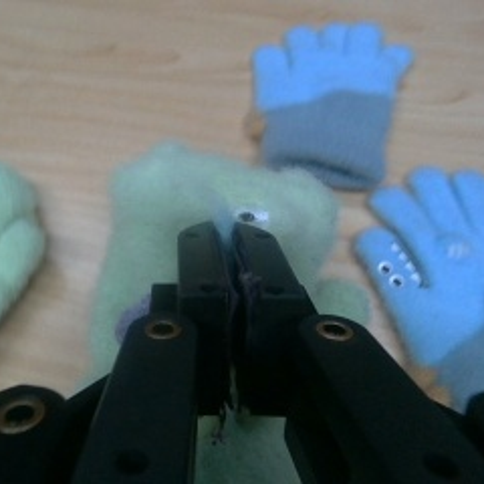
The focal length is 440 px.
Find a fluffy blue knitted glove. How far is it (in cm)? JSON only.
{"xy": [325, 77], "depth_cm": 24.0}
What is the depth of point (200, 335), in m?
0.07
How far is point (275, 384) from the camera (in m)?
0.08
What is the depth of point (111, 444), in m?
0.05
